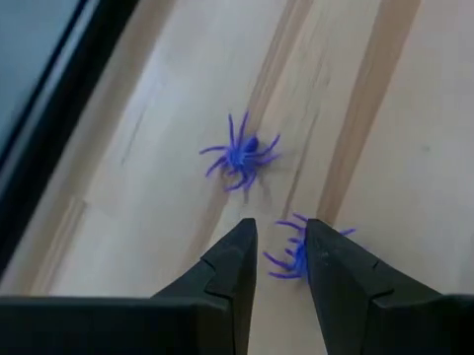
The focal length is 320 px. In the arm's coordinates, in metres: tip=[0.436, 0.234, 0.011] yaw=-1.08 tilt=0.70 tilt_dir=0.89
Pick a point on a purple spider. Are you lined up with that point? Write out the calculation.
Purple spider: pixel (240, 158)
Spot straight below the gripper: (293, 240)
Error right in the image ≈ -0.021 m
Error up in the image ≈ 0.035 m
Image right, in the arm's axes = (cos(yaw), sin(yaw)) = (cos(-1.08), sin(-1.08)) = (0.471, -0.882)
Image up, in the arm's axes = (-sin(yaw), cos(yaw)) = (0.882, 0.471)
Move = error right × image right + error up × image up = -0.021 × (0.471, -0.882) + 0.035 × (0.882, 0.471) = (0.021, 0.035) m
New position = tip + move = (0.436, 0.234) + (0.021, 0.035) = (0.457, 0.269) m
Distance to move = √(0.021² + 0.035²) = 0.041 m
Lined up (within 0.02 m)? 0.041 ≥ 0.02, so no
